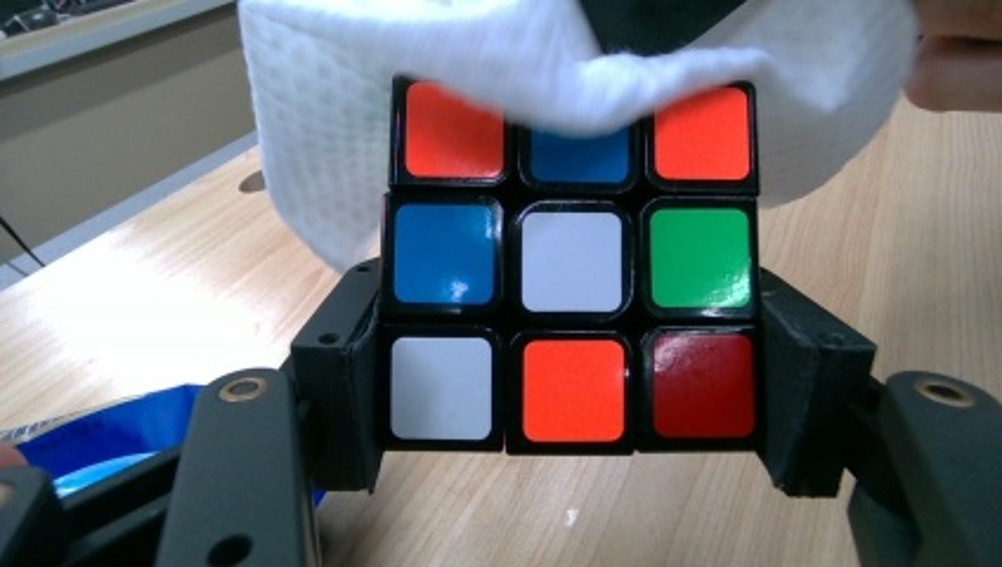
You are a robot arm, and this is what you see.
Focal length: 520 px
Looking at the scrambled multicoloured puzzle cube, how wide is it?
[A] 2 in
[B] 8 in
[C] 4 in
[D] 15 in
[A] 2 in
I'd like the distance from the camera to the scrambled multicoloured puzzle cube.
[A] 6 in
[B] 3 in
[B] 3 in
